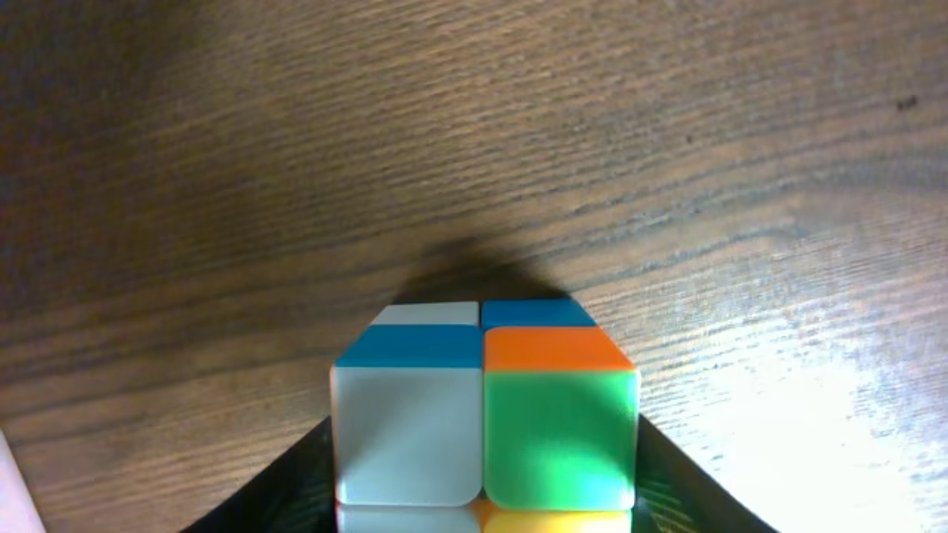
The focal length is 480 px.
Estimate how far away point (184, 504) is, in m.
0.139
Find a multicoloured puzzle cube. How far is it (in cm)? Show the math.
Pixel: (485, 391)
Edge pixels: (334, 416), (637, 416)
Size in pixels = 637 - 334 = 303 px
Actual size ~ 5.0 cm
Depth = focal length * actual size / size in pixels = 480 * 5.0 / 303 = 7.9 cm
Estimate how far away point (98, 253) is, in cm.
12.9
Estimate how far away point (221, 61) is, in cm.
12.0
